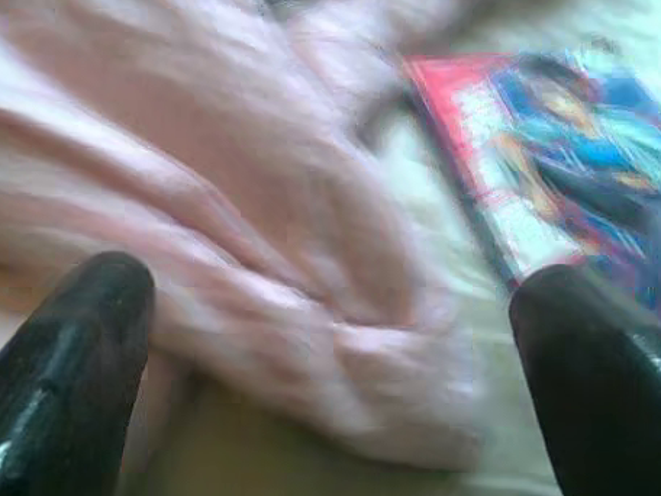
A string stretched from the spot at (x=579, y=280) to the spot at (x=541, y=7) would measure 418 mm.
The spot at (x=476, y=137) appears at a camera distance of 340 mm.
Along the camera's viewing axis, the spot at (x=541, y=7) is 448 mm out.
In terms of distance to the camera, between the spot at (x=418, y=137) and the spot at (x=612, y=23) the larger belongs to the spot at (x=612, y=23).
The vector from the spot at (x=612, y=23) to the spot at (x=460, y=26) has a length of 133 mm.
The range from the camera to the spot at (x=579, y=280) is 92 mm.
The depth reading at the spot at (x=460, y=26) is 408 mm.
